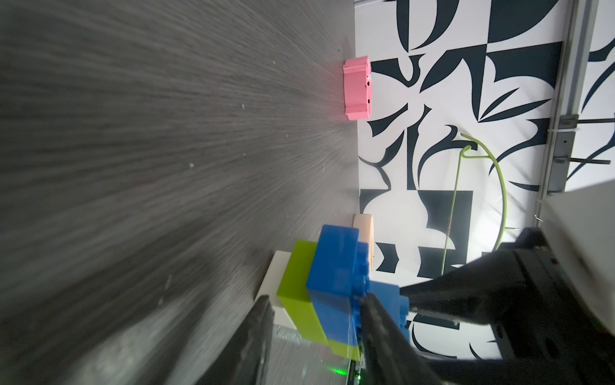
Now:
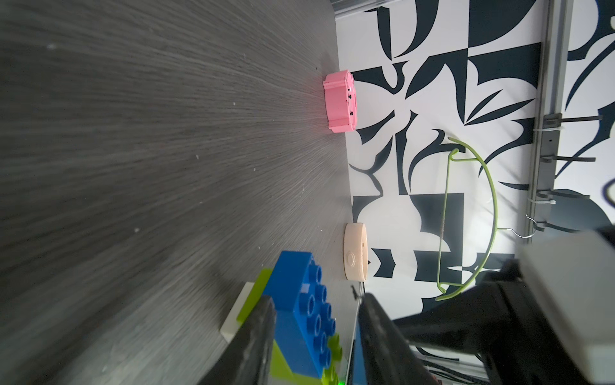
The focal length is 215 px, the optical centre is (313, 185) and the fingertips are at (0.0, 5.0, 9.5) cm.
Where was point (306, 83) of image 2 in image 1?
[330, 63]
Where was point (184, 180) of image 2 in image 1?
[231, 127]
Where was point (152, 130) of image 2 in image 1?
[208, 66]
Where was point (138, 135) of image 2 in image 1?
[196, 66]
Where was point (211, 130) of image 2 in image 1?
[255, 83]
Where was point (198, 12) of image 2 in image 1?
out of view
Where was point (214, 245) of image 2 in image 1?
[253, 202]
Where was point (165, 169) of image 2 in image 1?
[217, 110]
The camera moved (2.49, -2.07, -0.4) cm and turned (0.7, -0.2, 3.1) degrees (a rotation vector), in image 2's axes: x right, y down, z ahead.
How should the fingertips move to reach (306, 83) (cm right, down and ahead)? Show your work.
Match in image 1: (330, 63)
Lens distortion: small
Without the rotation = (330, 63) rotated by (-0.7, 0.2, -3.1) degrees = (324, 66)
Parallax in x = 324 − 306 = 18 px
Pixels from centre = 324 − 313 = 11 px
Depth = (focal length × move right − pixels from centre × move ahead) / parallax = (215 × 2.49 − 11 × (-0.4)) / 18 = (535.35 − (-4.4)) / 18 = 539.75 / 18 = 30.0 cm
Right of the camera ≈ -1.0 cm
Down from the camera ≈ -13.2 cm
From the fingertips = (right, down, depth) − fingertips = (-1.0, -13.2, 30.0) − (0.0, 5.0, 9.5) = (-1.0, -18.2, 20.5) cm
Is that point where the fingertips would close? no
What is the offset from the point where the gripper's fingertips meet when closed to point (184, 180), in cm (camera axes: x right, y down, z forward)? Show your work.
Match in image 1: (231, 127)
Lens distortion: small
Without the rotation = (231, 127) rotated by (-0.7, 0.2, -3.1) degrees = (229, 134)
Parallax in y = 134 − 180 = -46 px
Pixels from centre = 134 − 185 = -51 px
Depth = (focal length × move down − pixels from centre × move ahead) / parallax = (215 × (-2.07) − (-51) × (-0.4)) / (-46) = (-445.05 − 20.4) / (-46) = -465.45 / (-46) = 10.1 cm
Right of the camera = (x − centre x) × depth / focal length = (184 − 313) × 10.1 / 215 = -6.1 cm
Down from the camera = (y − centre y) × depth / focal length = (180 − 185) × 10.1 / 215 = -0.2 cm
From the fingertips = (right, down, depth) − fingertips = (-6.1, -0.2, 10.1) − (0.0, 5.0, 9.5) = (-6.1, -5.2, 0.6) cm
Is that point where the fingertips would close? no
